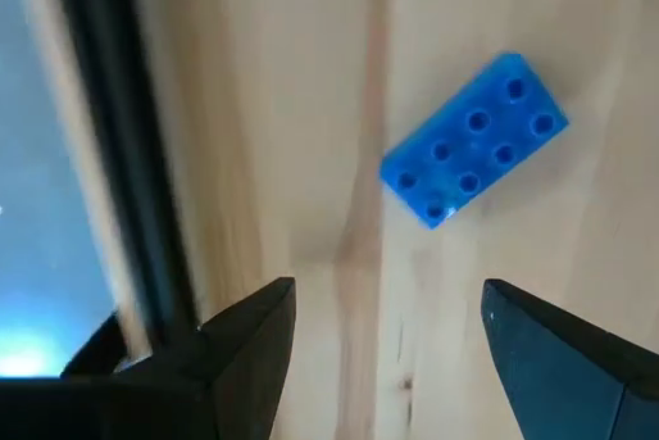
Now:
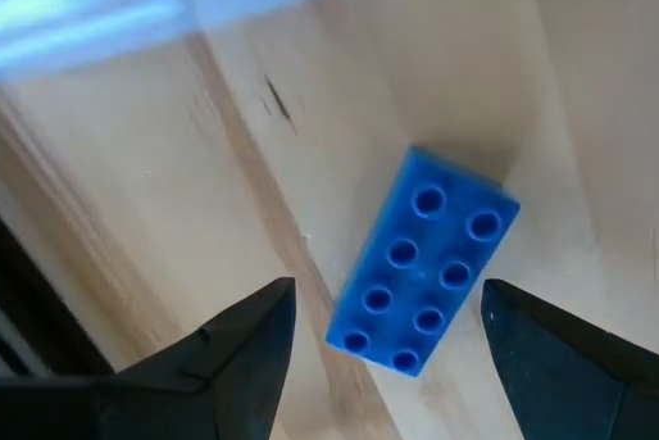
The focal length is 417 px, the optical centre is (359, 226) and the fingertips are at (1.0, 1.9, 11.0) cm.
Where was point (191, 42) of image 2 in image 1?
out of view
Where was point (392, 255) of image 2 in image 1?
[470, 120]
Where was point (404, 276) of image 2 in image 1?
[469, 140]
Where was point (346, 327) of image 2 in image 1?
[406, 166]
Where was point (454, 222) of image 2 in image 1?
[524, 113]
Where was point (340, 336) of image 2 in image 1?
[397, 172]
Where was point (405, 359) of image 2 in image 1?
[435, 209]
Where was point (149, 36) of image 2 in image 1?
out of view
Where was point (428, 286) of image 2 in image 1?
[482, 155]
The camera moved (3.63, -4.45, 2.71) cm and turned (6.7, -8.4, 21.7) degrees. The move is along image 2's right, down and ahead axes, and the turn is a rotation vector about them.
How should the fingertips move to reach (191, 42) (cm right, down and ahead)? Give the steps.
Same point in image 1: out of view, so can't triangulate
Estimated depth ≈ 11.9 cm
Right of the camera = (x - centre x) * depth / focal length = (191 - 359) * 11.9 / 417 = -4.8 cm
Down from the camera = (y - centre y) * depth / focal length = (42 - 226) * 11.9 / 417 = -5.3 cm
Offset = (right, down, depth) - fingertips = (-4.8, -5.3, 11.9) - (1.0, 1.9, 11.0) = (-5.8, -7.2, 0.9) cm
If I closed now, would that point be between the fingertips? no
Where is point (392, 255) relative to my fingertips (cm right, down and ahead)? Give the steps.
Same point in image 1: (470, 120)
Lens distortion: small
With the camera's turn undone = (470, 120) rotated by (-6.7, 8.4, -21.7) degrees = (493, 121)
Shift in y = 121 - 255 = -134 px
Pixels from centre = 121 - 226 = -105 px
Depth = (focal length * move down - pixels from centre * move ahead) / shift = (417 * (-4.45) - (-105) * 2.71) / (-134) = (-1855.65 - (-284.55)) / (-134) = -1571.1 / (-134) = 11.7 cm
Right of the camera = (x - centre x) * depth / focal length = (392 - 359) * 11.7 / 417 = 0.9 cm
Down from the camera = (y - centre y) * depth / focal length = (255 - 226) * 11.7 / 417 = 0.8 cm
Offset = (right, down, depth) - fingertips = (0.9, 0.8, 11.7) - (1.0, 1.9, 11.0) = (-0.1, -1.1, 0.7) cm
If I closed now, would that point be between the fingertips? maybe
